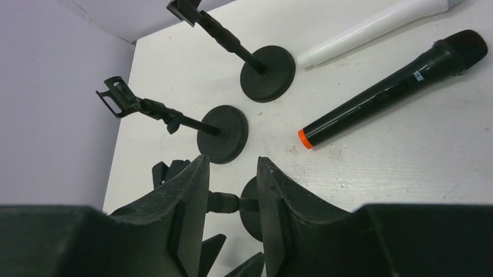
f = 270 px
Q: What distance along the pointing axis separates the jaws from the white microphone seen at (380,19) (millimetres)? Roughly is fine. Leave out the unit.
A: 280
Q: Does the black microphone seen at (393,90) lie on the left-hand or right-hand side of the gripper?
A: right
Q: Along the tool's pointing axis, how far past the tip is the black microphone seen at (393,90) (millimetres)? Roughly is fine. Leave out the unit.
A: 174
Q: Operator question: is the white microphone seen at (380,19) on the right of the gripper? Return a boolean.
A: True
